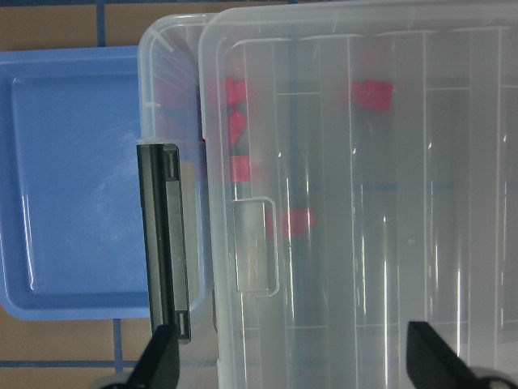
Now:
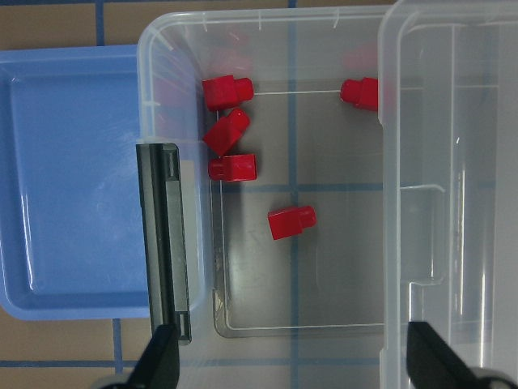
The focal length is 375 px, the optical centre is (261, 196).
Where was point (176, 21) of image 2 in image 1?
[177, 23]
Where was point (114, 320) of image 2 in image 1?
[114, 320]
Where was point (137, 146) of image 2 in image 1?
[138, 146]
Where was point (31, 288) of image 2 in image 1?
[32, 288]
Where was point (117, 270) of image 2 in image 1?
[118, 270]
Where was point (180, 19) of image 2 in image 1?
[181, 21]
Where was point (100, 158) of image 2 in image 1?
[101, 159]
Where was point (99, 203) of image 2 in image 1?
[100, 204]
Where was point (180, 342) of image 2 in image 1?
[180, 341]
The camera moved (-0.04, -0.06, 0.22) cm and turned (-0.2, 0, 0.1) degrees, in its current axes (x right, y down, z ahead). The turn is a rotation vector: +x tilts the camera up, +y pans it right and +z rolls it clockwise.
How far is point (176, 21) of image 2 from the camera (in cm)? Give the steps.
Same point in image 1: (177, 23)
Lens distortion: small
Corrected for the turn = (177, 23) rotated by (0.2, 0, -0.1) degrees = (177, 22)
Shift in x = 177 - 176 = 1 px, too small to triangulate
Depth ≈ 30.1 cm
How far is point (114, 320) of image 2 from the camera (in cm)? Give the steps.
Same point in image 1: (114, 320)
Lens distortion: small
Corrected for the turn = (114, 320) rotated by (0.2, 0, -0.1) degrees = (114, 319)
Shift in y = 319 - 320 = -1 px, too small to triangulate
Depth ≈ 50.1 cm
